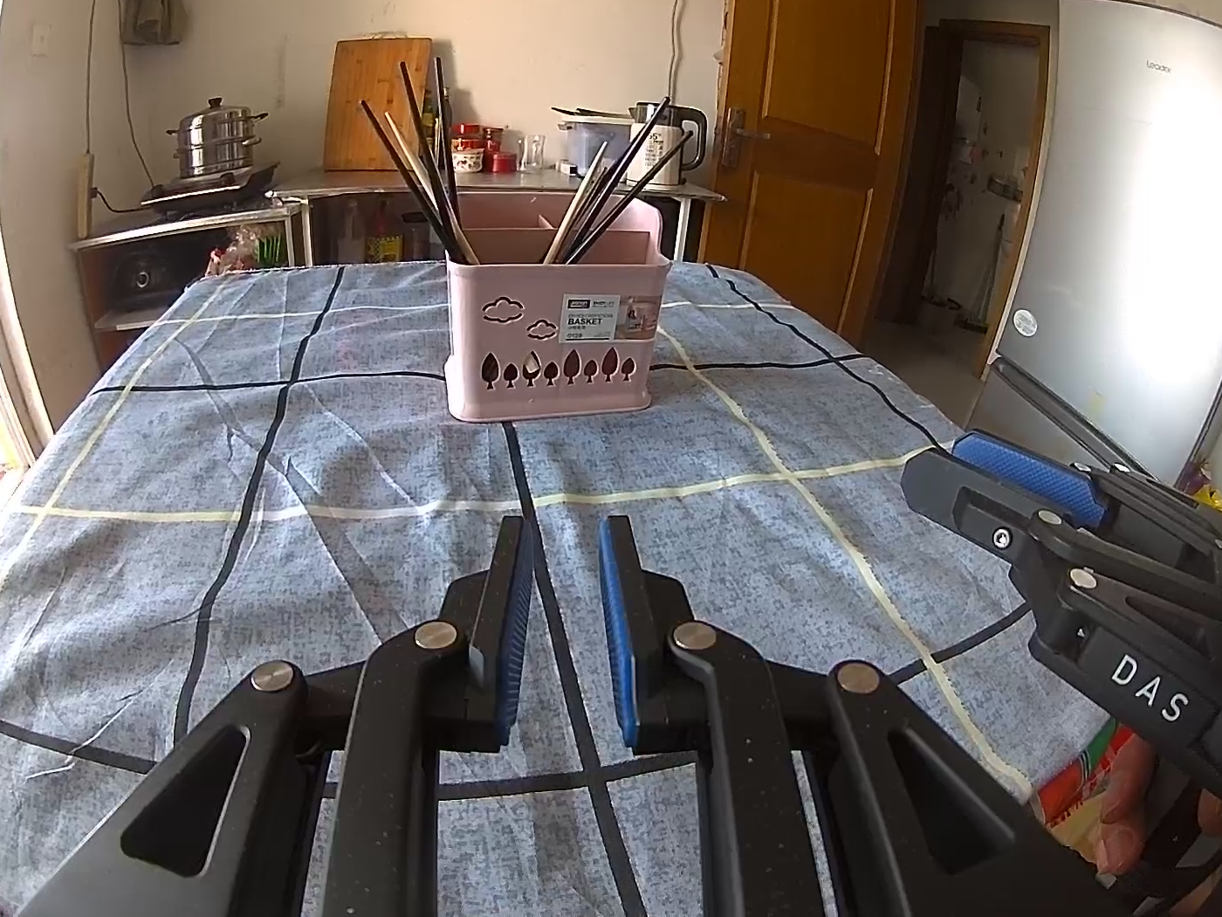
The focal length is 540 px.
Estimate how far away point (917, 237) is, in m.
2.699
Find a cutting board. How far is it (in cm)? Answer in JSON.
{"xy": [366, 63], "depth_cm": 134.8}
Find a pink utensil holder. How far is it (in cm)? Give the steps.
Position in the image: (540, 339)
Edge pixels: (449, 305), (658, 310)
Size in pixels = √((658 − 449)² + (310 − 305)²) = 209 px
True size ≈ 14.0 cm
Depth = focal length × true size / size in pixels = 540 × 14.0 / 209 = 36.2 cm
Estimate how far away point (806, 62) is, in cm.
132.1
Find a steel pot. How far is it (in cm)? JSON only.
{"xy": [216, 138], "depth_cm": 110.1}
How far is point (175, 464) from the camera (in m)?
0.281
